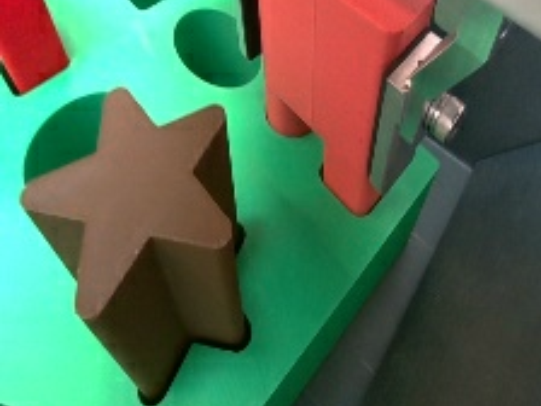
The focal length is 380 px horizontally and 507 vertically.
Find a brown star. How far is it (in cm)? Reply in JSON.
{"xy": [146, 228], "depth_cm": 9.5}
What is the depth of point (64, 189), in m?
0.100
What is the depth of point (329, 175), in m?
0.154
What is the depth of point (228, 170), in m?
0.127
